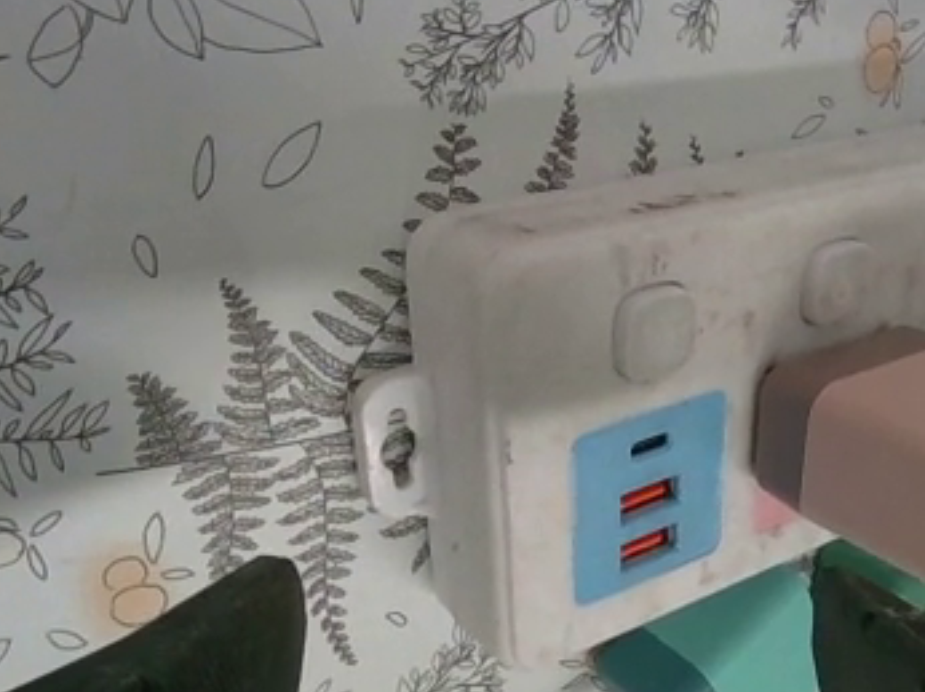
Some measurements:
Measured against the claw, the teal plug at (712, 682) lies right.
Along the gripper's pointing direction, the white socket strip at (576, 313) lies ahead of the fingertips by 3.7 centimetres.
The left/right displacement of the white socket strip at (576, 313) relative to the tool tip is 0.3 centimetres right.
The approach depth from the fingertips to the teal plug at (712, 682) is about 2.4 centimetres.
